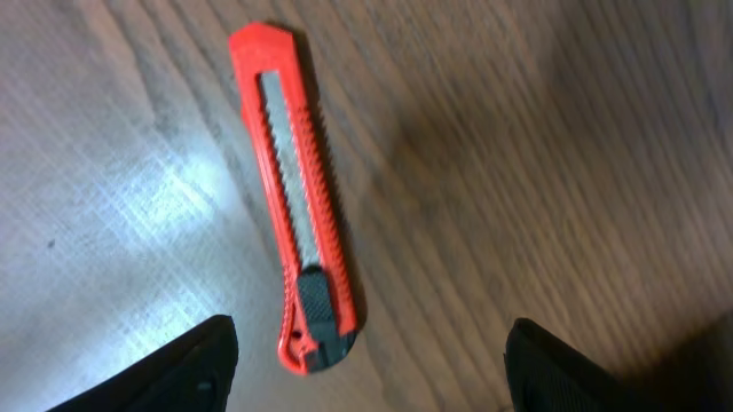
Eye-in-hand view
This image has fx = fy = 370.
Which side would I find the red box cutter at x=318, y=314 on relative to my fingers, left or right? -> left
After going 3 centimetres forward, am I still short of the red box cutter? Return a boolean. -> true
